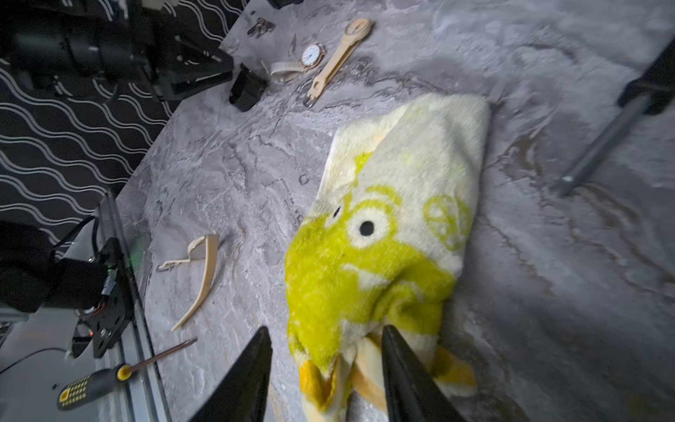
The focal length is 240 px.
**Question:** Need the left-right offset of the towel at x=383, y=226 wrt the fingertips.
A. left by 3.1 centimetres
B. right by 3.1 centimetres
**Answer:** B

**Question:** wrist cam: the towel above or below the jaws' center line, how far
[centimetres]
**Answer:** Up by 1.8 centimetres.

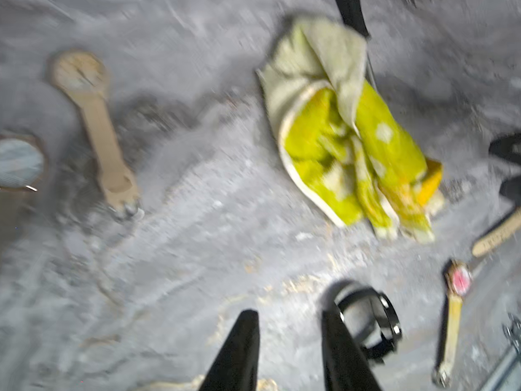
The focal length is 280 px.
**Question:** Need the left-right offset of the pale wooden watch at x=79, y=71 wrt the fingertips.
A. right by 15.9 centimetres
B. left by 15.9 centimetres
**Answer:** B

**Question:** wrist cam: the round light-dialled watch at x=12, y=161 above or below the jaws' center line, how far
[centimetres]
**Answer:** Up by 0.8 centimetres.

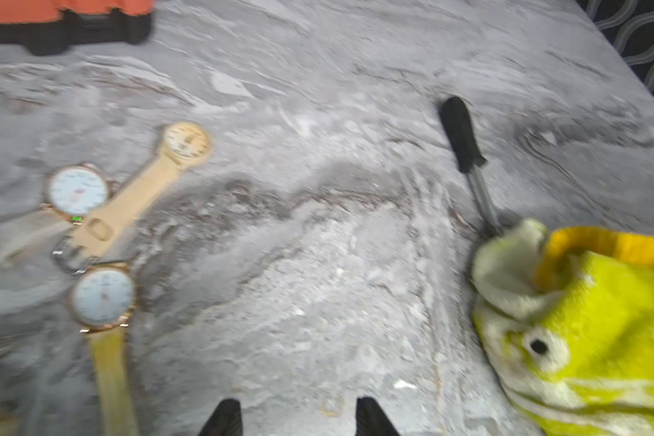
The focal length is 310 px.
**Question:** Need the left-right offset of the watches wrt the fingertips.
A. left by 10.7 centimetres
B. right by 10.7 centimetres
**Answer:** A

